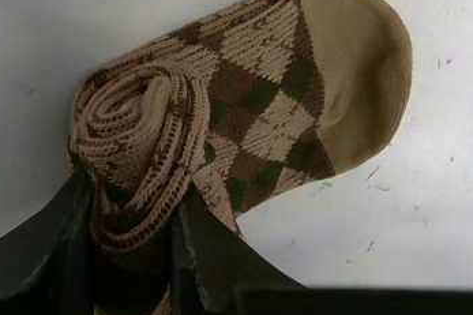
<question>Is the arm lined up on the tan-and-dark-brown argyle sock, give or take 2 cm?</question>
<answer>no</answer>
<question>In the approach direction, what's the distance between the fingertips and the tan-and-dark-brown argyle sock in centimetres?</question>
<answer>around 3.5 cm</answer>
